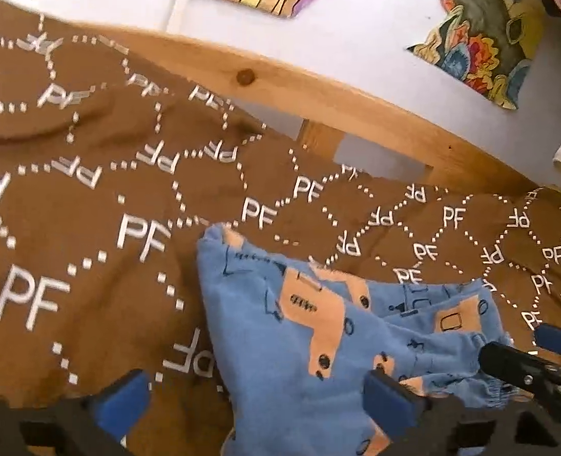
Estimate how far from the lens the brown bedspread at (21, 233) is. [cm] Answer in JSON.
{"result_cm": 15.4}
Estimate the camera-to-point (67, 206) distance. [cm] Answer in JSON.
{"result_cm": 18.3}
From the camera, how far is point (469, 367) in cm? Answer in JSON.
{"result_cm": 21.0}
